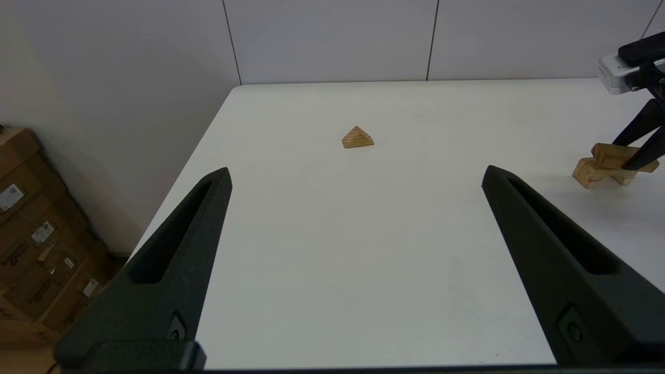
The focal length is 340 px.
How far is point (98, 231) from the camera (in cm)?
115.2
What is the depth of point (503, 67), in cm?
69.7
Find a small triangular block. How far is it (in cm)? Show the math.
Location: (356, 139)
Opposite edges: (343, 138), (368, 134)
Size in the image = sqrt((368 - 343)^2 + (138 - 134)^2) = 25 px
True size: about 4.0 cm
Depth = focal length * true size / size in the image = 340 * 4.0 / 25 = 54.4 cm
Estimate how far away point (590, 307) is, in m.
0.072
